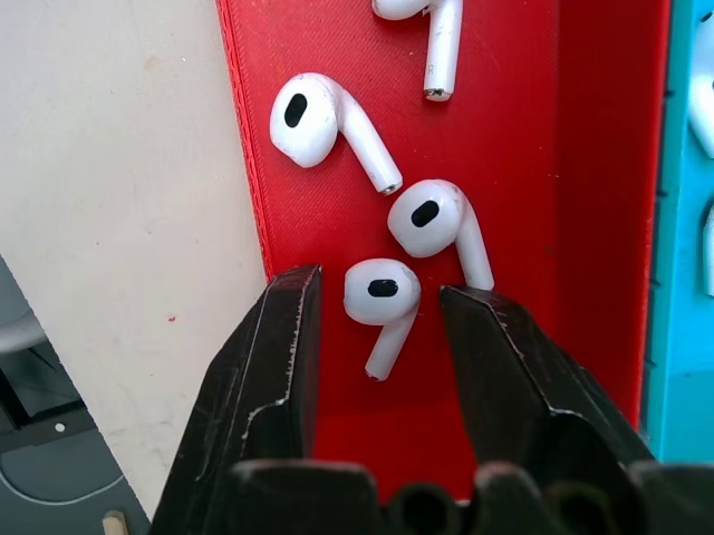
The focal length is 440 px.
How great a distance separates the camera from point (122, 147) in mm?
101

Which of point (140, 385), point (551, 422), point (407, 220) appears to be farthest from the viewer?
point (140, 385)

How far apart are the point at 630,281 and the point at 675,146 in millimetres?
24

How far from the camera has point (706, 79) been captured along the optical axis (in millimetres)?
91

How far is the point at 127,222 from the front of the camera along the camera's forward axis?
10.6cm

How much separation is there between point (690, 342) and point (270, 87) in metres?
0.122

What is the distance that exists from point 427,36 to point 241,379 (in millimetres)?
79

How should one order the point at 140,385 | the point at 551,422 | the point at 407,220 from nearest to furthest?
1. the point at 551,422
2. the point at 407,220
3. the point at 140,385

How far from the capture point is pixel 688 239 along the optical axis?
4.15 inches

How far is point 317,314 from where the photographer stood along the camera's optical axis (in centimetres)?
9.9

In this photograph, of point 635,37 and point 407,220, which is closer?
point 635,37

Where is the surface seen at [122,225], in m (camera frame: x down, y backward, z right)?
(-0.010, -0.106, -0.055)

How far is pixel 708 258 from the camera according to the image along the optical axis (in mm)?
104

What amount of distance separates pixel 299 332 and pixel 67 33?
0.275 ft

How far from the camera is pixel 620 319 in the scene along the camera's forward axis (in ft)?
0.268

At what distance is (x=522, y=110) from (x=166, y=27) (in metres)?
0.080

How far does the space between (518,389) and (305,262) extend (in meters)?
0.056

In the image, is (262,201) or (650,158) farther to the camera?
(262,201)

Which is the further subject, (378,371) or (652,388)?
(378,371)

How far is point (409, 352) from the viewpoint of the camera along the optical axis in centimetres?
10.9

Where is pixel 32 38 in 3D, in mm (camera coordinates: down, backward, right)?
(-49, -94, -69)

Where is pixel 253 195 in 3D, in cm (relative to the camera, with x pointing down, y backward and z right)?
(-1.6, -10.0, -2.2)

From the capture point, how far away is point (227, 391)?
0.203 ft
